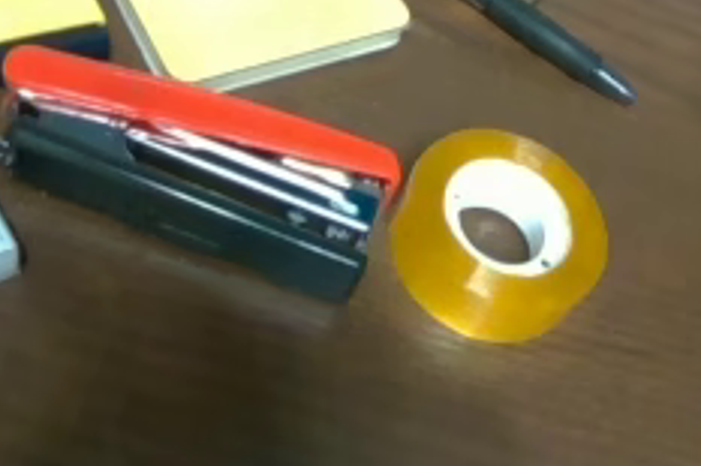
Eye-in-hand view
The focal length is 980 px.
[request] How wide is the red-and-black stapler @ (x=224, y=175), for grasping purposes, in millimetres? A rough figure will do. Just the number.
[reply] 39
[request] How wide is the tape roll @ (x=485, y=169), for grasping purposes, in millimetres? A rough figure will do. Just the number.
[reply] 54
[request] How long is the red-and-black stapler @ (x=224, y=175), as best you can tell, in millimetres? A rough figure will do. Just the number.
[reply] 96
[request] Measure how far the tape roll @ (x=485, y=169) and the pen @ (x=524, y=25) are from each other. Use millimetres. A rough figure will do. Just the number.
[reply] 76
